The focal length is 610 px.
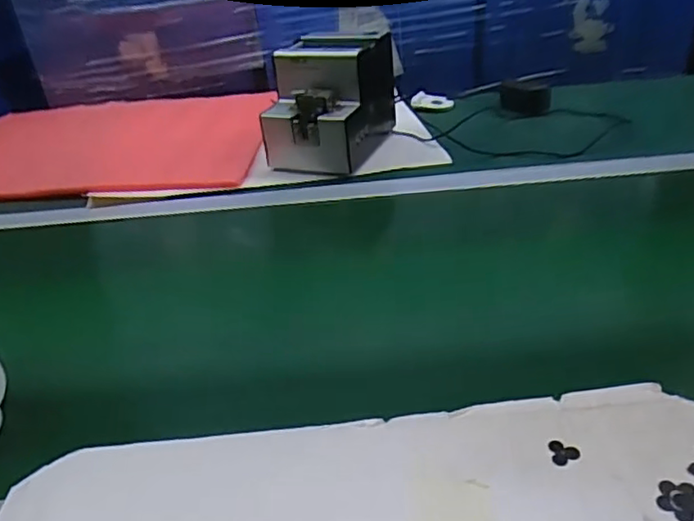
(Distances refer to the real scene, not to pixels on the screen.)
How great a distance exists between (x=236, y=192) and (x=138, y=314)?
0.526 m

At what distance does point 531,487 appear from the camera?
0.372 meters

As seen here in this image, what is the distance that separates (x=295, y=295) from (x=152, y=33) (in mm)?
585

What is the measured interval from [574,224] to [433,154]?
0.462 m

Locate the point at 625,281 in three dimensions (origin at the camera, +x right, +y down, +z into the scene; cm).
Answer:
(51.9, 3.9, 112.9)

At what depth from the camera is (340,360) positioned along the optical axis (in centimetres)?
133.9

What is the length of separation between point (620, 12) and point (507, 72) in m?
0.221

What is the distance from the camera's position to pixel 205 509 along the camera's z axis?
0.372 m

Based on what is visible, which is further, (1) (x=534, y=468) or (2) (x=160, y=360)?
(2) (x=160, y=360)

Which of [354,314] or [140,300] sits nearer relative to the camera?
[140,300]

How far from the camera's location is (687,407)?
1.335 feet

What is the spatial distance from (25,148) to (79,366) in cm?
41.4

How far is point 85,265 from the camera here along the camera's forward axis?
114.0 centimetres

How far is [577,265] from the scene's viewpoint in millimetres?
1184

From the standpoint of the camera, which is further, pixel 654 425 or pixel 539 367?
pixel 539 367

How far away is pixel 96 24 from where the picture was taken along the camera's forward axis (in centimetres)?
105.3

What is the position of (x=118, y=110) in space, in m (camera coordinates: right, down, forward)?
(-0.423, -0.278, 1.120)

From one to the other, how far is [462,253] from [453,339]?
18.7 centimetres

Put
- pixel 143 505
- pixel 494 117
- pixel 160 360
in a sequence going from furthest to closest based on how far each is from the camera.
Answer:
pixel 160 360 → pixel 494 117 → pixel 143 505

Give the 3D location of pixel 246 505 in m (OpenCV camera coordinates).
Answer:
(-0.062, 0.150, 0.373)

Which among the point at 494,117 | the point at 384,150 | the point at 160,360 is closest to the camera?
the point at 384,150

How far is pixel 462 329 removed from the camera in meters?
1.297

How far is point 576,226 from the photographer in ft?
3.830
